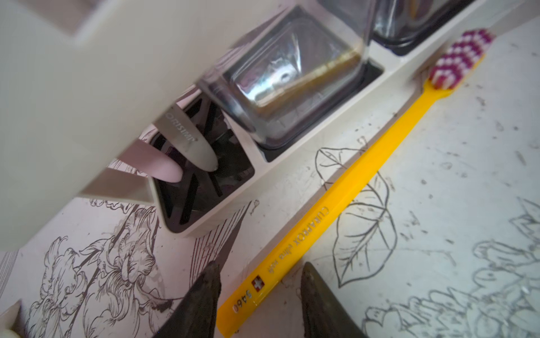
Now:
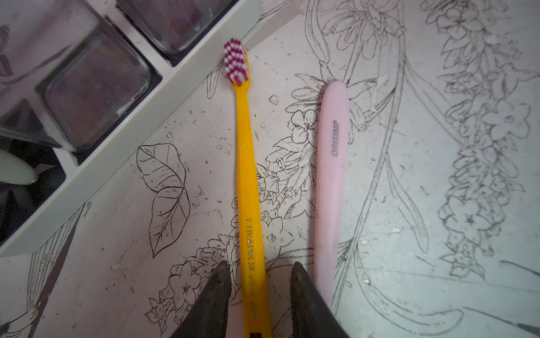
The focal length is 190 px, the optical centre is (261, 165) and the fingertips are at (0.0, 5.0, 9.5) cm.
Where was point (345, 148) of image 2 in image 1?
out of view
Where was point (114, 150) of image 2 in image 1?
[303, 150]
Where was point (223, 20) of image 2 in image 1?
[478, 3]
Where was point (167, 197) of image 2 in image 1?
[360, 217]
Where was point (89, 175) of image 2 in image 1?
[273, 173]
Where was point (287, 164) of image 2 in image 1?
out of view
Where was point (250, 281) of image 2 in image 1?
out of view
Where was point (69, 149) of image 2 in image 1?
[258, 139]
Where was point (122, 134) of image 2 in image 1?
[317, 135]
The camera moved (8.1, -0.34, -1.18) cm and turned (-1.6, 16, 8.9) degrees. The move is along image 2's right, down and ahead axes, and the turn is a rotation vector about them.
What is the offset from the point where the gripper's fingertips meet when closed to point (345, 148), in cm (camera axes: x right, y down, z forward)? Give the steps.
In image 1: out of view, so can't triangulate
Estimated depth ≈ 9.9 cm
Right of the camera = (x - centre x) * depth / focal length = (345 - 261) * 9.9 / 190 = 4.4 cm
Down from the camera = (y - centre y) * depth / focal length = (148 - 165) * 9.9 / 190 = -0.9 cm
Offset = (right, down, depth) - fingertips = (4.4, -0.9, 9.9) - (0.0, 5.0, 9.5) = (4.4, -5.9, 0.4) cm
Between the fingers? no
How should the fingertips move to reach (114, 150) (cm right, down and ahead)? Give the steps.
In image 1: (303, 150)
Lens distortion: small
Corrected for the turn = (303, 150) rotated by (1.6, -16, -8.9) degrees = (246, 143)
Disparity in x = 246 - 114 = 132 px
Pixels from centre = 246 - 261 = -15 px
Depth = (focal length * move right - pixels from centre * move ahead) / disparity = (190 * 8.1 - (-15) * (-1.18)) / 132 = (1539 - 17.7) / 132 = 1521.3 / 132 = 11.5 cm
Right of the camera = (x - centre x) * depth / focal length = (114 - 261) * 11.5 / 190 = -8.9 cm
Down from the camera = (y - centre y) * depth / focal length = (150 - 165) * 11.5 / 190 = -0.9 cm
Offset = (right, down, depth) - fingertips = (-8.9, -0.9, 11.5) - (0.0, 5.0, 9.5) = (-8.9, -5.9, 2.0) cm
Between the fingers? no
